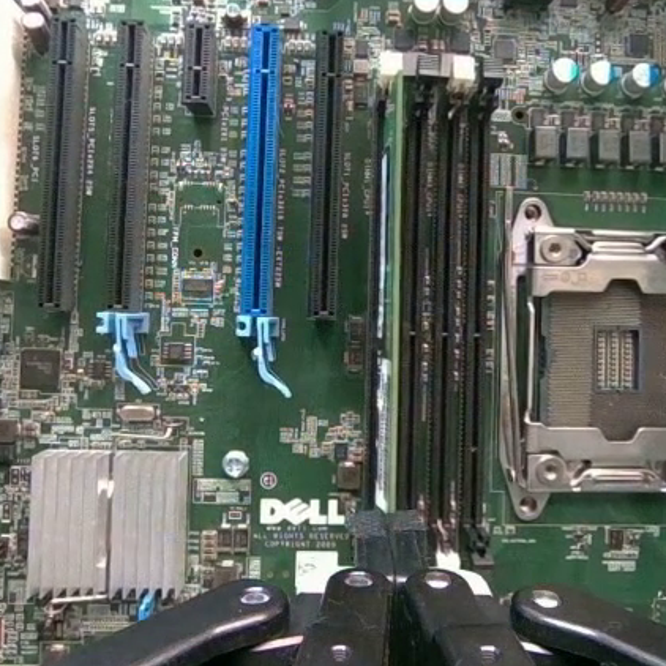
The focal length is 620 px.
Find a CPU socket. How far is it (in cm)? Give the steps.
Location: (616, 370)
Edge pixels: (618, 231), (618, 491)
Size in the image = 491 - 231 = 260 px
Physical size ≈ 8.3 cm
Distance from the camera = focal length * physical size / size in the image = 620 * 8.3 / 260 = 19.8 cm
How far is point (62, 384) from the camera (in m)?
0.19
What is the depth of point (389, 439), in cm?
17.2
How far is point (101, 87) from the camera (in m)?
0.20
